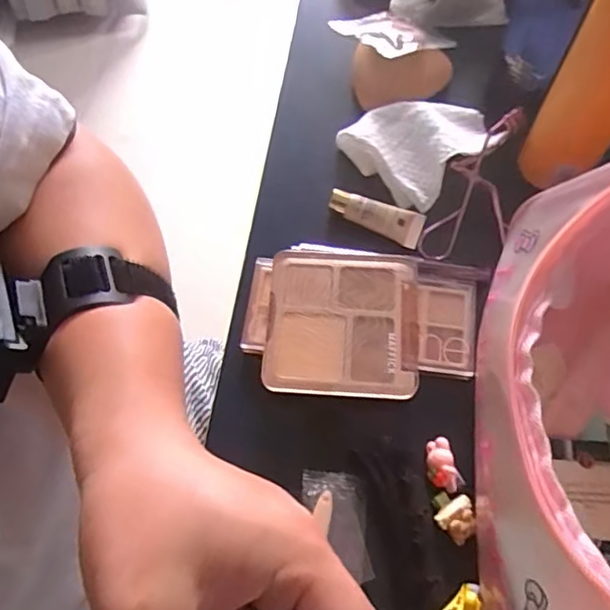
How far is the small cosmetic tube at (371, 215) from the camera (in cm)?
35.1
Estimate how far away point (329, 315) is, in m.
0.305
